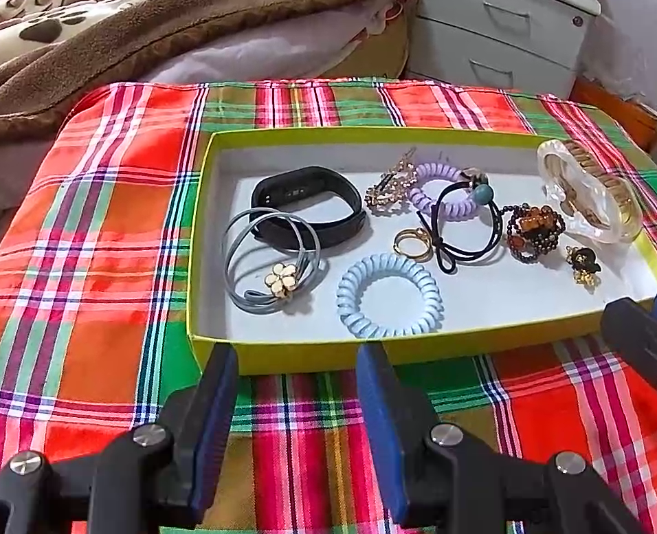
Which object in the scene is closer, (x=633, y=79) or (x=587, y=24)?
(x=587, y=24)

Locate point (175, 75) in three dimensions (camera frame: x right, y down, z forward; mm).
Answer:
(-177, -225, 436)

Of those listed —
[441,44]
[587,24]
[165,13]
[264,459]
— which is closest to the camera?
[264,459]

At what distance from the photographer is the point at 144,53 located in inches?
16.38

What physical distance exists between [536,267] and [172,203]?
0.229 m

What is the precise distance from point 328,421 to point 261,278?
0.083 metres

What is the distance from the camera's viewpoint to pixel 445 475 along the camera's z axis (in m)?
0.073

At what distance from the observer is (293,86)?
1.151 feet

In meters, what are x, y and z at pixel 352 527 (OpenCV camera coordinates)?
(0.012, 0.104, 0.146)

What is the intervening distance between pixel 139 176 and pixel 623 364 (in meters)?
0.327

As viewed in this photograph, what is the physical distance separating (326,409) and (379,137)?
0.175 metres

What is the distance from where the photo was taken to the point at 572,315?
17.8 cm

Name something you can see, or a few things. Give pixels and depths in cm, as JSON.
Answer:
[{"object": "tray", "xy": [302, 347], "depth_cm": 16.4}]

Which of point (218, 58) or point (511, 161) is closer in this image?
point (511, 161)

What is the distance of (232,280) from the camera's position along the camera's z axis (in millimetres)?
215

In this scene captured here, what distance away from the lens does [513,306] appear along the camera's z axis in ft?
0.716

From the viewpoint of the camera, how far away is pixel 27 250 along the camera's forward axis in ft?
0.694

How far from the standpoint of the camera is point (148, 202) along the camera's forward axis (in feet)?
0.812
